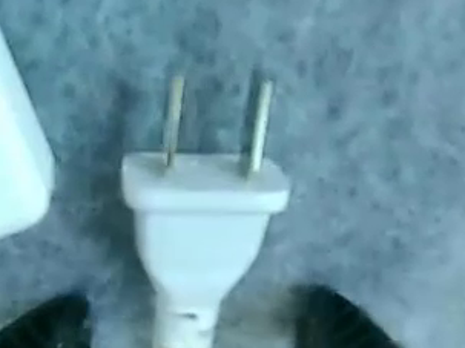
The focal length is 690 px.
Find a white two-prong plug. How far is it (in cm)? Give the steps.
Location: (204, 207)
Edges: (136, 239), (268, 218)
Apparent span = √((268 − 136)² + (239 − 218)²) = 134 px
Real span ≈ 1.9 cm
Distance from the camera = focal length × real span / apparent span = 690 × 1.9 / 134 = 9.8 cm
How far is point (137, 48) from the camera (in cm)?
10.1
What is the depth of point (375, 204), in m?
0.113
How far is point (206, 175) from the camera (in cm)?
9.9
